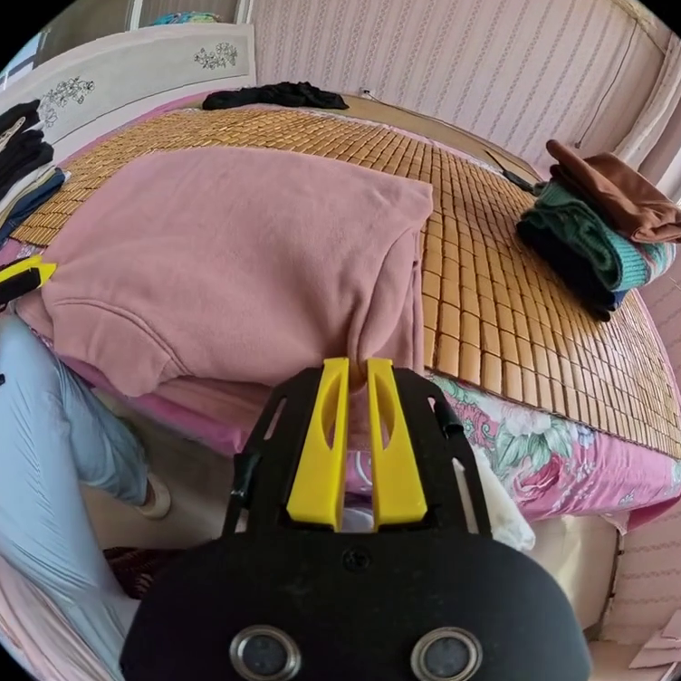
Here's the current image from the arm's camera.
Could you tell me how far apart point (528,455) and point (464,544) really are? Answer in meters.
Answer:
0.201 m.
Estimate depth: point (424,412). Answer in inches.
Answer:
3.3 in.
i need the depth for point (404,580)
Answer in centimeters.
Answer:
3.5 cm.
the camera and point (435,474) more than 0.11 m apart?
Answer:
No.
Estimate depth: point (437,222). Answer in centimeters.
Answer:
32.8 cm.
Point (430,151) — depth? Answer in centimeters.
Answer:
59.8 cm.
